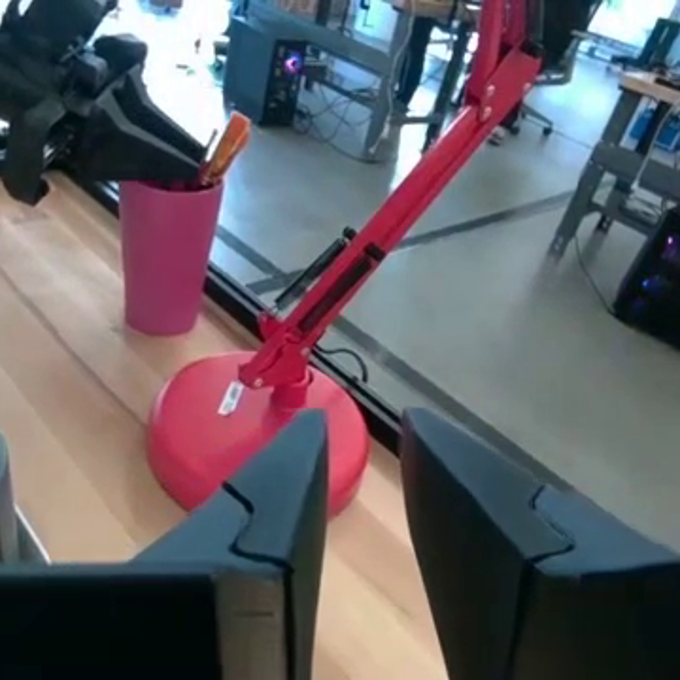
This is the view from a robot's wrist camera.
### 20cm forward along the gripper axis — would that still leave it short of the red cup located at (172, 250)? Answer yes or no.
Yes.

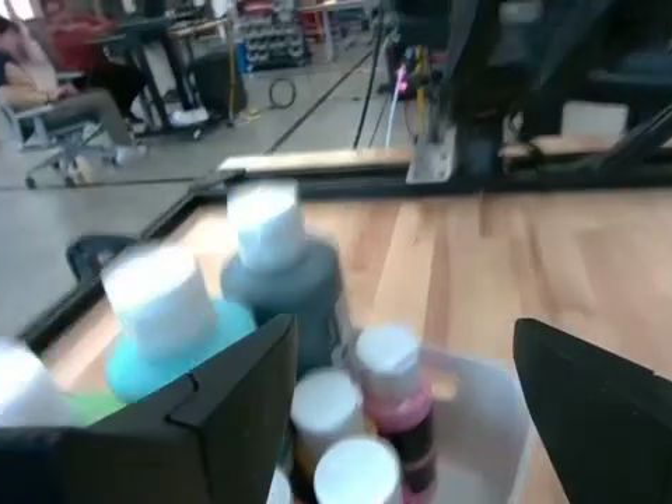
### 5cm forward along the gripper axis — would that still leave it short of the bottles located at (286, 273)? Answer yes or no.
Yes.

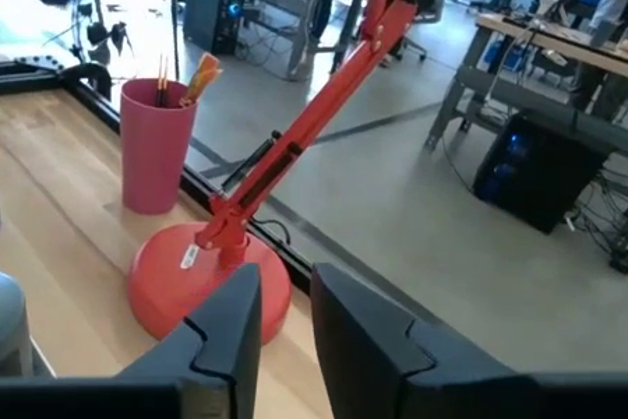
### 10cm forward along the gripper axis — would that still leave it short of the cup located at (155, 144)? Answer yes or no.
Yes.

